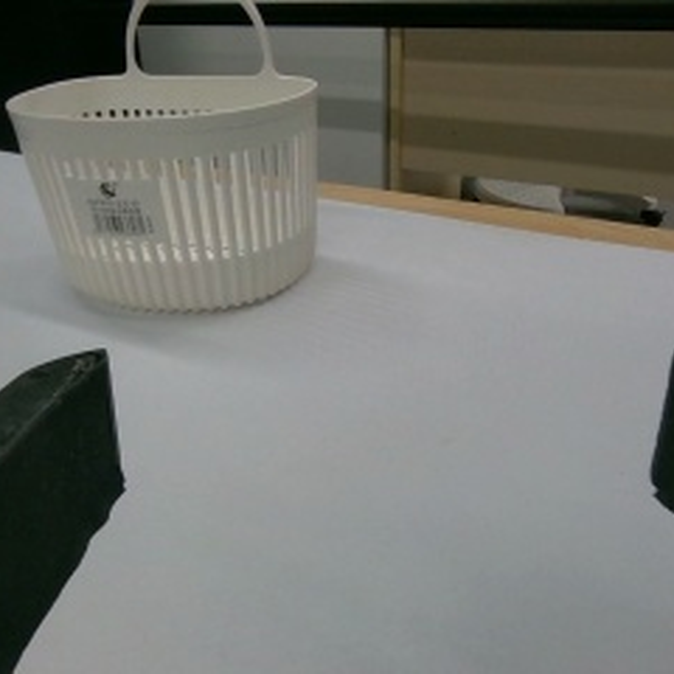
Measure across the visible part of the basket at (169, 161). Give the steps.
Physical size: about 14.2 cm
Opposite edges: (23, 155), (313, 155)
Apparent size = 313 - 23 = 290 px
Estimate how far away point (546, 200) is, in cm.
188.3
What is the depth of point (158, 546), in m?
0.19
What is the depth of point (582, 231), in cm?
45.3
